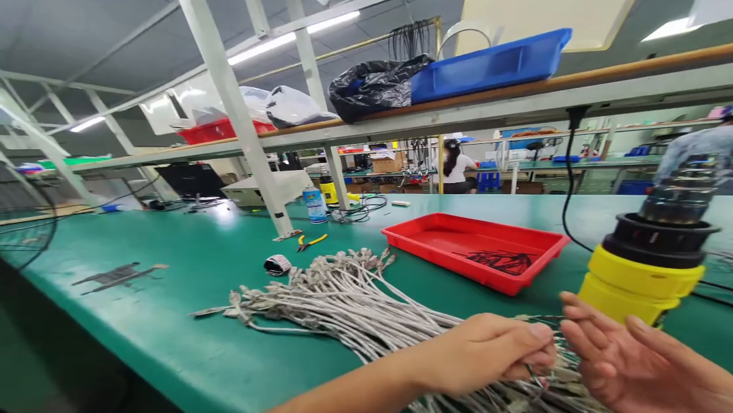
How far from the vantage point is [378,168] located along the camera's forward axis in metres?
3.447

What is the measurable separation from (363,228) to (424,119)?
606 millimetres

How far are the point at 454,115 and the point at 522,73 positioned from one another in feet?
0.381

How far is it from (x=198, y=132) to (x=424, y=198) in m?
1.114

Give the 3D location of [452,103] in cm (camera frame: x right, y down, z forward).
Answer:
(15.8, -24.7, 36.5)

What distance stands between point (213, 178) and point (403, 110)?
5.734 ft

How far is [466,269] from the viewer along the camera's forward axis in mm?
352

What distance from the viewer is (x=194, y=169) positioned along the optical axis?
5.539 feet

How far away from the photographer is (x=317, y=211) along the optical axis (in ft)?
2.930

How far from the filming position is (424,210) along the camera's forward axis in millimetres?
1215

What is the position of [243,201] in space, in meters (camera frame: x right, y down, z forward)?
(-0.860, -0.042, 1.581)

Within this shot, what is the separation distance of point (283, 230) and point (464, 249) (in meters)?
0.610

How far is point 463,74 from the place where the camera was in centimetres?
33.2

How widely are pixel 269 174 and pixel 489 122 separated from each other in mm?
694

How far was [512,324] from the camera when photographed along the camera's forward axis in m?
0.139

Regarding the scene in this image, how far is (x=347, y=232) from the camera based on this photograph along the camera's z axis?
87.4cm

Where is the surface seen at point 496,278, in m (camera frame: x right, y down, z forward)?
(0.215, 0.157, 0.305)

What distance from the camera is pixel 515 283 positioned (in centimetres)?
28.8
